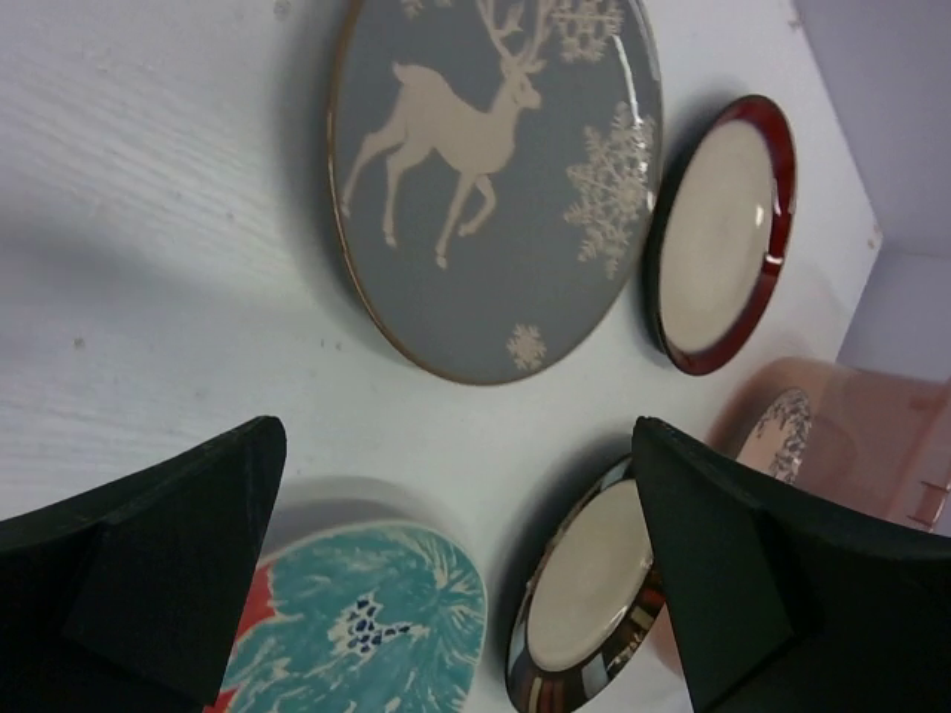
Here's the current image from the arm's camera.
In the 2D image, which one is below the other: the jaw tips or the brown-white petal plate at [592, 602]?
the brown-white petal plate at [592, 602]
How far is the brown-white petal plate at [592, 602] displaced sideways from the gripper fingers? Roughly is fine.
right by 9 cm
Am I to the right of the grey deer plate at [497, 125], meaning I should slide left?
no
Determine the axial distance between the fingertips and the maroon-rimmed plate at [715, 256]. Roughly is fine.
approx. 25 cm
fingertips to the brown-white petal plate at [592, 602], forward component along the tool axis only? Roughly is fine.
approx. 6 cm
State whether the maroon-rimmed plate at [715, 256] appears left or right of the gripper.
right
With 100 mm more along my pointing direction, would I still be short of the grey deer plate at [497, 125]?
yes
